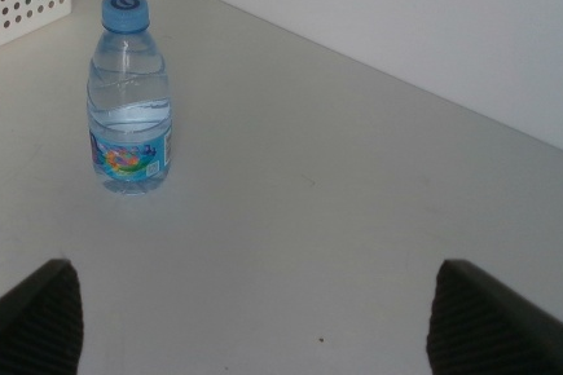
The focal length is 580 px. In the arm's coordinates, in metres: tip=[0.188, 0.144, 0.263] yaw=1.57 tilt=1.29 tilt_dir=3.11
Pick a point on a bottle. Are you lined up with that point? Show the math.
Bottle: at (130, 102)
Going straight down, the gripper lands: below the picture
Error right in the picture ≈ -0.066 m
Error up in the picture ≈ 0.281 m
Picture right, in the arm's axes = (cos(yaw), sin(yaw)) = (cos(1.57), sin(1.57)) = (0.001, 1.000)
Picture up, in the arm's axes = (-sin(yaw), cos(yaw)) = (-1.000, 0.001)
Move = error right * picture right + error up * picture up = -0.066 * (0.001, 1.000) + 0.281 * (-1.000, 0.001) = (-0.281, -0.066) m
New position = tip + move = (0.188, 0.144) + (-0.281, -0.066) = (-0.093, 0.078) m
Distance to move = sqrt((-0.281)^2 + (-0.066)^2) = 0.289 m
Lined up (within 0.02 m)? 0.289 >= 0.02, so no
